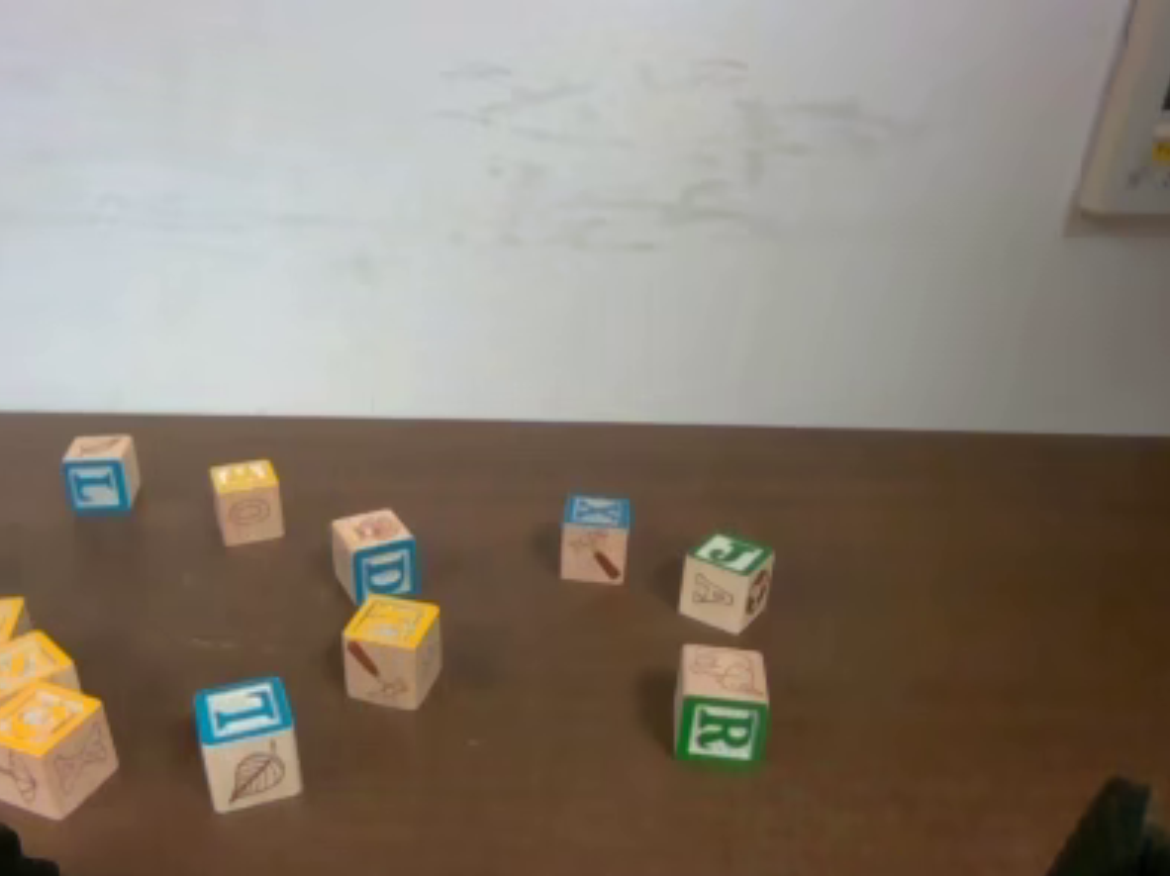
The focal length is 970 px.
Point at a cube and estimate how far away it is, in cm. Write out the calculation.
Position in the image: (46, 743)
Edges: (12, 699), (85, 800)
Apparent span = sqrt((85 - 12)^2 + (800 - 699)^2) = 125 px
True span: about 4.3 cm
Depth = focal length * true span / apparent span = 970 * 4.3 / 125 = 33.4 cm
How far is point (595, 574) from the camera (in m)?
0.458
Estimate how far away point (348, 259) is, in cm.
58.2
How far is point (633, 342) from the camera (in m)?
0.607
